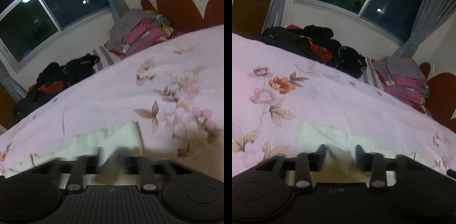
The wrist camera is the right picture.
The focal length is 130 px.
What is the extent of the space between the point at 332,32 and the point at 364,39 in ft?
1.89

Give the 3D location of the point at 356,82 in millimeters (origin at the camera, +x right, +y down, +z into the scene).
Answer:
(40, -96, 404)

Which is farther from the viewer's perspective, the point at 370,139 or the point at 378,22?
the point at 378,22

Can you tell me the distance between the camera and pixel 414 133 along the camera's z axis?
360 mm

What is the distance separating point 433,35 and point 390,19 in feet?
2.29

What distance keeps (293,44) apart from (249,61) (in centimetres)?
67.5

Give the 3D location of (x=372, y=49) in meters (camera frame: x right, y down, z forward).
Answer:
(0.412, -0.887, 1.630)

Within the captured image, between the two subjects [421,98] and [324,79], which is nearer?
[324,79]

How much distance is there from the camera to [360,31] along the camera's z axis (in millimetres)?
1474

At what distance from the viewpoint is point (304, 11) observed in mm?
1252

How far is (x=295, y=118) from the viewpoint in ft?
0.70

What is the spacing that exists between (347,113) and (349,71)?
2.636ft

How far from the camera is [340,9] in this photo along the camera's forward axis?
1278mm

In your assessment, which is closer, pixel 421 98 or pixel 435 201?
pixel 435 201

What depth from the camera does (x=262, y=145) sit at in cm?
15.7

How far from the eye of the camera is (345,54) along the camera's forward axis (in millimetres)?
1030

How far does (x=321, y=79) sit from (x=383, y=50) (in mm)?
1663

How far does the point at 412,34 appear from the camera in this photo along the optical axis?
4.394 ft

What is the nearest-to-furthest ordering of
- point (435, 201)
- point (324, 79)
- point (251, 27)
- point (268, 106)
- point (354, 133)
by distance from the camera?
point (435, 201), point (268, 106), point (354, 133), point (324, 79), point (251, 27)

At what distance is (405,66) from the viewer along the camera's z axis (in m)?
1.34

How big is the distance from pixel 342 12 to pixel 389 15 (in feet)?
2.10

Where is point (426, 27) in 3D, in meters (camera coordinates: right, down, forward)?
(1.150, -1.183, 1.207)

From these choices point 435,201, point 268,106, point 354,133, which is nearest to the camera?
point 435,201
